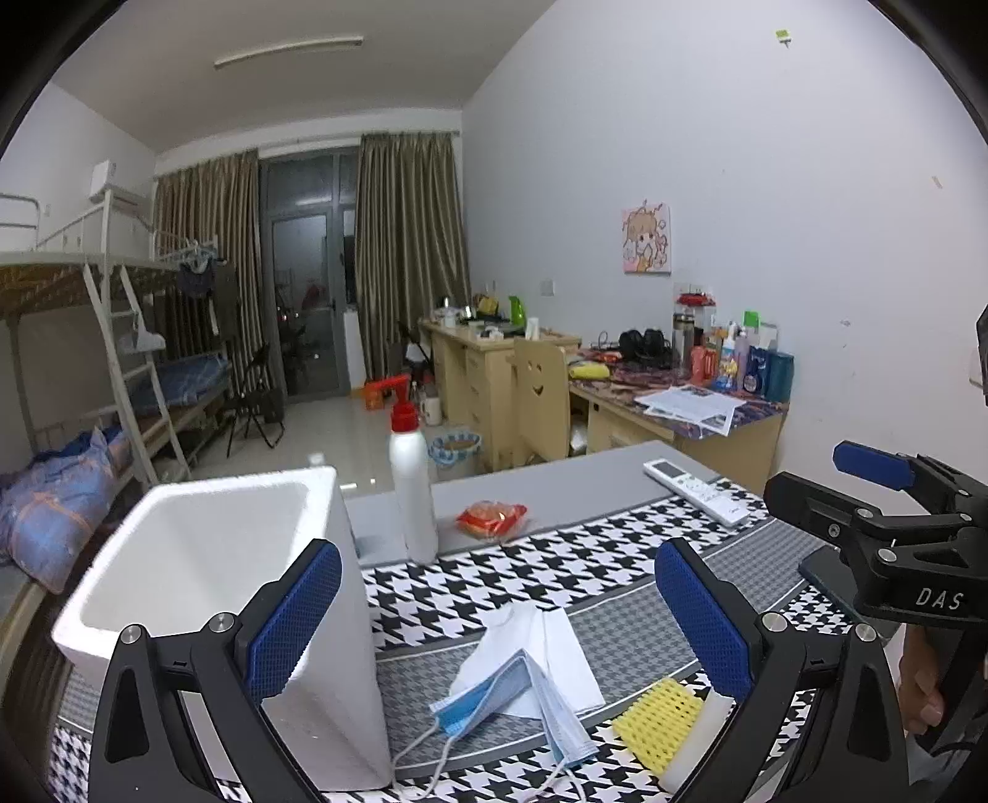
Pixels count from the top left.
[request] If a card slides sideways across the lens and the white remote is still visible after the red snack packet at x=485, y=519 is hidden, which side did the card come from, left or right?
[reply] Left
[request] Working left-to-right across the frame, which of the white remote and the red snack packet at x=485, y=519 gets handled last, the red snack packet at x=485, y=519 or the white remote?
[reply] The white remote
